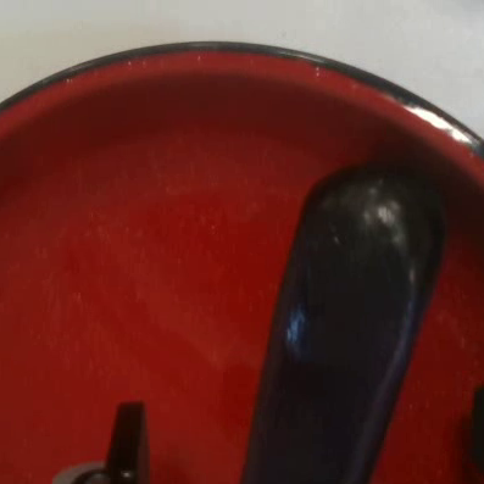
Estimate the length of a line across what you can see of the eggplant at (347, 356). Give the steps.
Real size ≈ 3.6 cm
Edges: (271, 335), (405, 373)
Apparent size = √((405 − 271)² + (373 − 335)²) = 139 px
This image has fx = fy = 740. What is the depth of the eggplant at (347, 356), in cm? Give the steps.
Distance = focal length × real size ÷ apparent size = 740 × 3.6 ÷ 139 = 19.2 cm
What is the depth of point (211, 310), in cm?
23.9
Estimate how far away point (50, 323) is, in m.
0.26
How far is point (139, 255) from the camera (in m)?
0.25
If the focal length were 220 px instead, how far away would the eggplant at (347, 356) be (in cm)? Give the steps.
Distance = focal length × real size ÷ apparent size = 220 × 3.6 ÷ 139 = 5.7 cm
